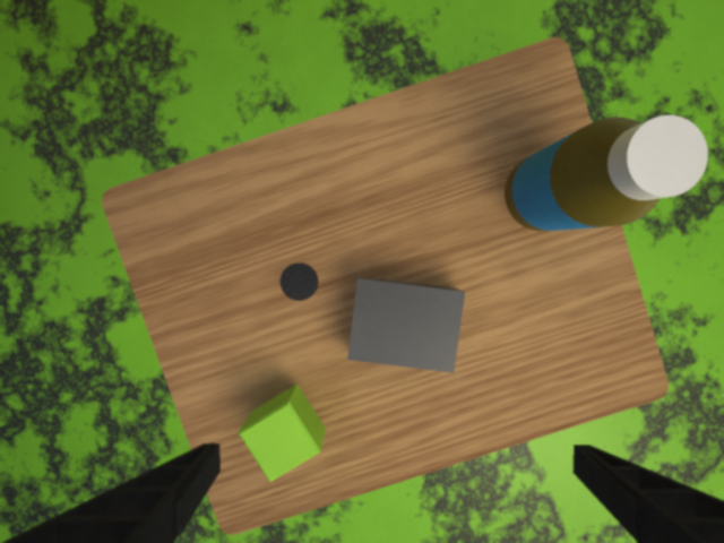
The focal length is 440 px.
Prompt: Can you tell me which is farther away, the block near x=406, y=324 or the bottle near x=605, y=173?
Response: Of the block near x=406, y=324 and the bottle near x=605, y=173, the one with the larger depth is the block.

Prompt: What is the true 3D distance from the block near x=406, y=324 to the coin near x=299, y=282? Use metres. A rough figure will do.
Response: The actual distance between the block near x=406, y=324 and the coin near x=299, y=282 is close to 0.07 metres.

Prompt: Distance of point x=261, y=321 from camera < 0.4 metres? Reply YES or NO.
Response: YES

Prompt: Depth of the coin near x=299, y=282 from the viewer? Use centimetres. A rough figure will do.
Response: From where the picture was taken, the coin near x=299, y=282 is about 28 centimetres away.

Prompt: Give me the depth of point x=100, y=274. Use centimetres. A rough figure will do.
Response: The range from the camera to point x=100, y=274 is 28 centimetres.

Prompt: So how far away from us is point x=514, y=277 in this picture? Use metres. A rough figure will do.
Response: The z-distance from the camera to point x=514, y=277 is 0.28 metres.

